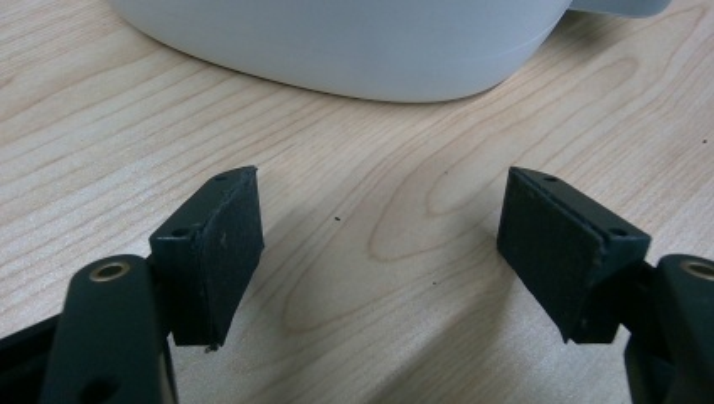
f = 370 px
What distance is the pedal bin at pixel (352, 42) from the camera at? Use m. Leave out the unit. 0.105
Please tell me the depth of the point at (7, 157) as seen from the camera. Use m. Leave out the unit. 0.117
So is the point at (56, 175) further from the camera than 0.19m, would you say? No.
Given the point at (123, 261) and the point at (288, 300), return the one farther from the camera. point at (288, 300)
What distance is the point at (233, 324) from the camera at? Use m. Leave out the unit. 0.097
Checking: how far is the point at (679, 137) from my camera right now? Use m. Leave out the unit. 0.123
What distance is the point at (425, 66) from the camera at? Use m. Leave out the unit. 0.109
How much is the distance from the pedal bin at pixel (352, 42) to the point at (7, 157)? Use m. Leave out the unit. 0.117
